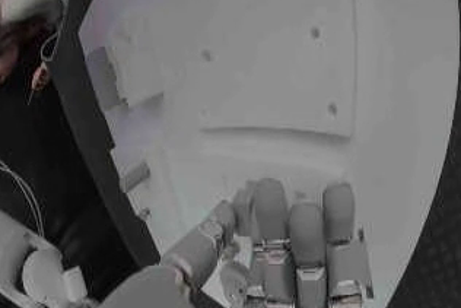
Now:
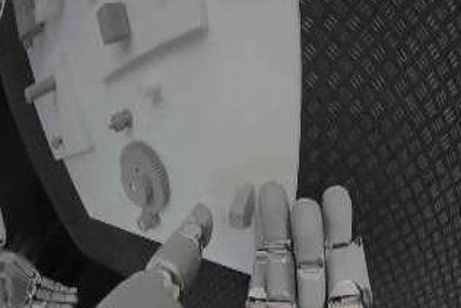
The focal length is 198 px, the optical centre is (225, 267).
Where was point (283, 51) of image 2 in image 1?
[382, 290]
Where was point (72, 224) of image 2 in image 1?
[136, 249]
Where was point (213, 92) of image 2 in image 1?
hidden
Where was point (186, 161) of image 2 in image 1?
hidden
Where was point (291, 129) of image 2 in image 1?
out of view
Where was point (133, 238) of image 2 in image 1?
[210, 299]
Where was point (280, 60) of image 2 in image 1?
[378, 293]
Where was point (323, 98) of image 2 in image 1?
out of view
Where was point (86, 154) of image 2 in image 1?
[175, 231]
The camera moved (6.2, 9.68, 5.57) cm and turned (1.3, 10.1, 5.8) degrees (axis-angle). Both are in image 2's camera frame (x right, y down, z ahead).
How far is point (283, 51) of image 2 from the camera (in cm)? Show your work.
In image 1: (382, 290)
Lens distortion: too large to triangulate
Depth ≈ 7.8 cm
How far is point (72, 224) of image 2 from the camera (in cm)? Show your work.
In image 1: (136, 249)
Lens distortion: too large to triangulate
Depth ≈ 44.0 cm
